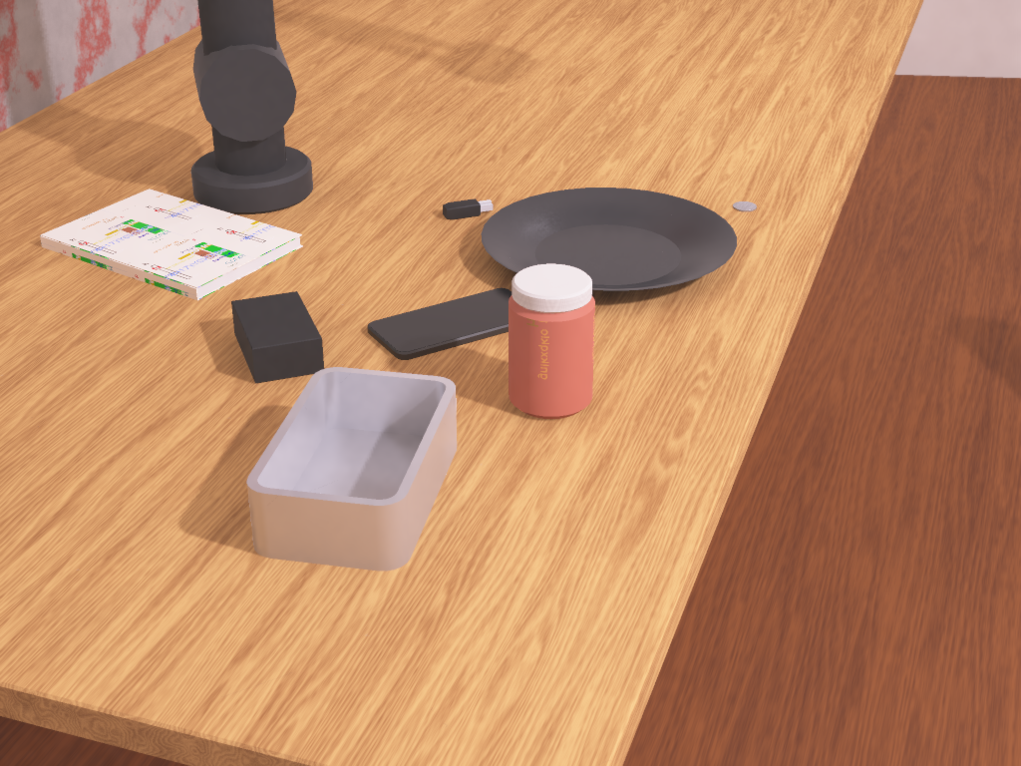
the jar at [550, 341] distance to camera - 1.19 metres.
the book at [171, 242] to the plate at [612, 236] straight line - 0.45 metres.
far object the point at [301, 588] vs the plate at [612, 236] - The plate at [612, 236].
